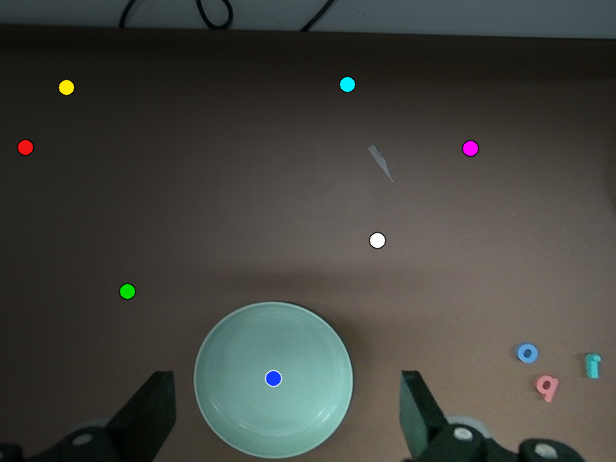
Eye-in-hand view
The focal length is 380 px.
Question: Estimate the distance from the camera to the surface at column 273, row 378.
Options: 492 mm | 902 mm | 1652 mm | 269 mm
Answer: 492 mm

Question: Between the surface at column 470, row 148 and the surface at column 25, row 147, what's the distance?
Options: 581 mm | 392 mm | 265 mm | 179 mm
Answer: 581 mm

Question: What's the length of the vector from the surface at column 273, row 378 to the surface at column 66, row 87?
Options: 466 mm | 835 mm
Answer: 466 mm

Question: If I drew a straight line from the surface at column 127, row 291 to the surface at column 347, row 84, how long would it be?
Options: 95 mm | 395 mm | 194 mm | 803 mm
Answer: 395 mm

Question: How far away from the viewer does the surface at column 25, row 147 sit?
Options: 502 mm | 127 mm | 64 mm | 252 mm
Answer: 502 mm

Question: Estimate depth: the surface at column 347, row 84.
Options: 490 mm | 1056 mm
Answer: 490 mm

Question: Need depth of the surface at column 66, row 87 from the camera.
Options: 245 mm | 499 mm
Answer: 499 mm

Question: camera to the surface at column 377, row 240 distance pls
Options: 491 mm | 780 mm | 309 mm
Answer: 491 mm

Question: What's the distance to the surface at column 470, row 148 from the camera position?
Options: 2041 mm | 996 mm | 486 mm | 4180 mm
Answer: 486 mm

